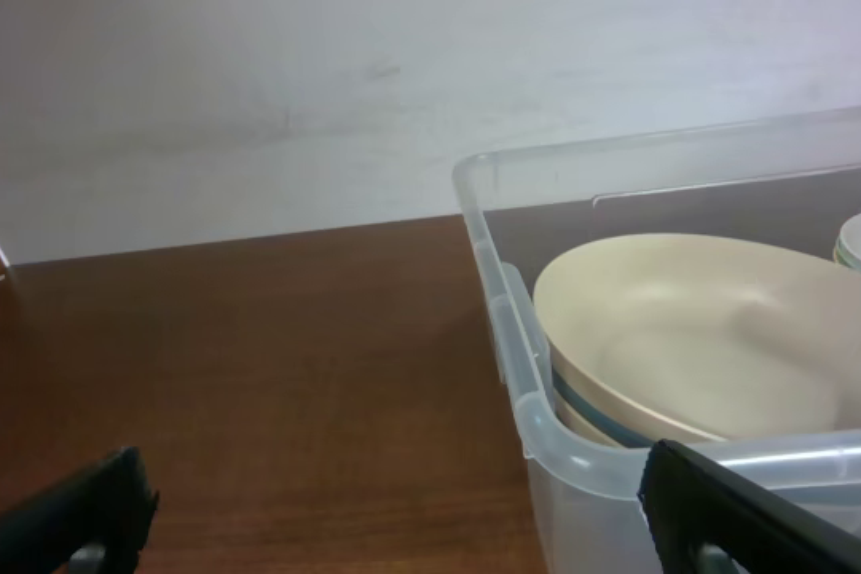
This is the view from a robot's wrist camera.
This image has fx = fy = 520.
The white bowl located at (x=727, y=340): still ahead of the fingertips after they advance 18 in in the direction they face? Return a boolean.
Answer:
false
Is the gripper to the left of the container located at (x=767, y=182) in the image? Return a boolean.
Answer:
true
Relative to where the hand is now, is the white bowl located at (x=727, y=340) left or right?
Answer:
right
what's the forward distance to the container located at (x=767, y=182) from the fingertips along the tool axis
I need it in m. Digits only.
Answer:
0.290
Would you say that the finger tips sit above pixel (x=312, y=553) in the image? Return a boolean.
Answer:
true
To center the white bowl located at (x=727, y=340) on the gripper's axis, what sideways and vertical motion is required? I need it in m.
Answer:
0.205 to the right, 0.100 down
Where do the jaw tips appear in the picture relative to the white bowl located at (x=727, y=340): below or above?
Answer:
below
